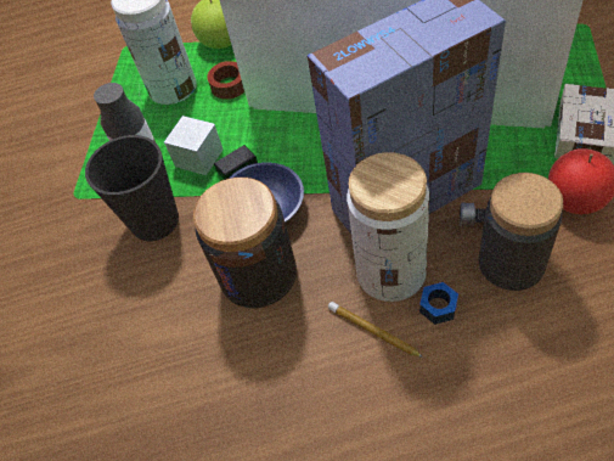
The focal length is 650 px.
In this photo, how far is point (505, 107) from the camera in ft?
2.309

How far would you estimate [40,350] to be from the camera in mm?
639

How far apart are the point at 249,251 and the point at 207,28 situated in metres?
0.383

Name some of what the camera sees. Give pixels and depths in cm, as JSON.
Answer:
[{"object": "box", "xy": [411, 94], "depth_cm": 51.8}, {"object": "jar", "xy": [153, 41], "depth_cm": 73.0}, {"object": "pen", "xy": [373, 330], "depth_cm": 59.7}]

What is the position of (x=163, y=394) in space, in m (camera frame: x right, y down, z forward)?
(-0.130, 0.149, 0.596)

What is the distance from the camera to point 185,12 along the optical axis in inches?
36.10

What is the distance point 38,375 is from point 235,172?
282 mm

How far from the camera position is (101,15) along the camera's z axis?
0.937m

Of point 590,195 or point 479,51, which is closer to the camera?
point 479,51

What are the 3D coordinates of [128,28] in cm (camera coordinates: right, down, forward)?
(-19.3, -21.8, 71.7)

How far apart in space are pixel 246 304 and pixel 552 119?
398mm

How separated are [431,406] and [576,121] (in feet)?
1.128

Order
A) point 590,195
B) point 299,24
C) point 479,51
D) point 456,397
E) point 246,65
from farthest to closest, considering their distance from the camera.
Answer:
1. point 246,65
2. point 299,24
3. point 590,195
4. point 456,397
5. point 479,51

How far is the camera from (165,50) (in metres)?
0.745

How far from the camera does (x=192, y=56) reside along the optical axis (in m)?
0.860

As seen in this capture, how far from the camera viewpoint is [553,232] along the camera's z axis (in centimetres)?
53.8

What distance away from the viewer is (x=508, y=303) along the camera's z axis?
1.976 ft
